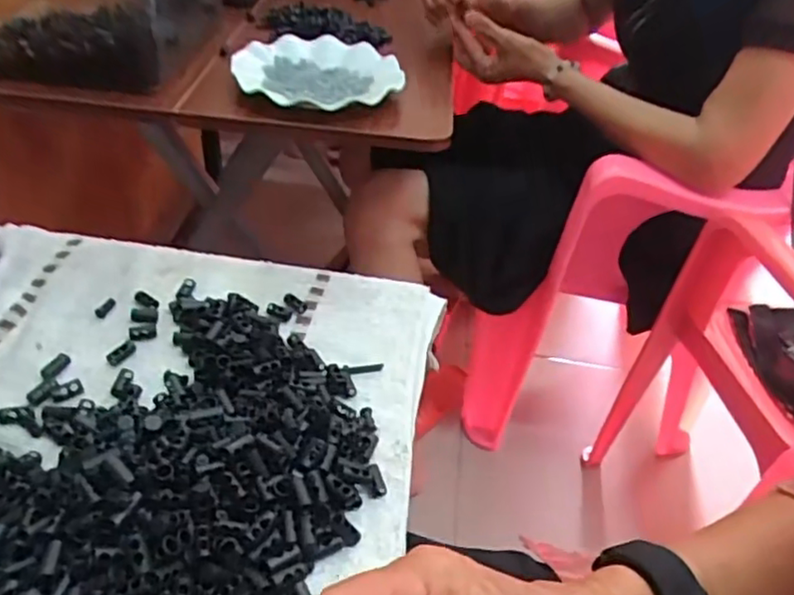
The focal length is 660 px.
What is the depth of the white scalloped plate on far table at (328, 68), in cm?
74.0
